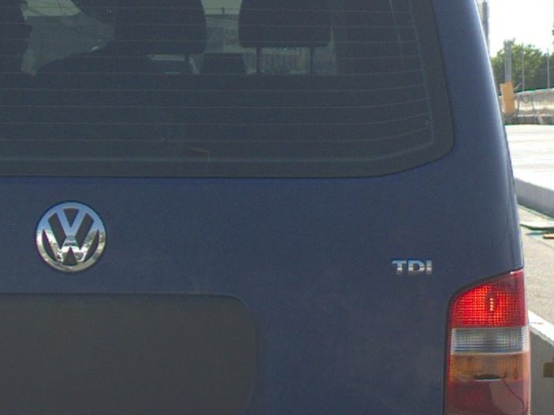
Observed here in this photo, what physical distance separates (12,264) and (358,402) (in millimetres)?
690

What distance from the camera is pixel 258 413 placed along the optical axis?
5.01 meters

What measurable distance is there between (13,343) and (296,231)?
1.85 ft

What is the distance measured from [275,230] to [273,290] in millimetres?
114

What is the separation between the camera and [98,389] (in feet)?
16.8

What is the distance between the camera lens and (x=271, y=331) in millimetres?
5020

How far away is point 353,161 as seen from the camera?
16.5 ft

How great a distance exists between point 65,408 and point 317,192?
0.62m

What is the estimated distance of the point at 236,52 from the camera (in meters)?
5.04

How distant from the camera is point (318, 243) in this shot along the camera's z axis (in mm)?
5011

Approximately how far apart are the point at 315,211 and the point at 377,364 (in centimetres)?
31

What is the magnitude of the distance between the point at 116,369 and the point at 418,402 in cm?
58

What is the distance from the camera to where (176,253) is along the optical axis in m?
5.03

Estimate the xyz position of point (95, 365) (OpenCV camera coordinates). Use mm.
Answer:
(-338, 293, 5044)

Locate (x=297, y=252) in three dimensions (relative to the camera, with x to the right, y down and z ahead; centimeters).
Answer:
(4, 8, 502)

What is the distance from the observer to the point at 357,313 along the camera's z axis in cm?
501

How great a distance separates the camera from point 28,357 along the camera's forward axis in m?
5.04

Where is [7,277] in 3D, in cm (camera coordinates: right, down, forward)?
(-50, 13, 500)
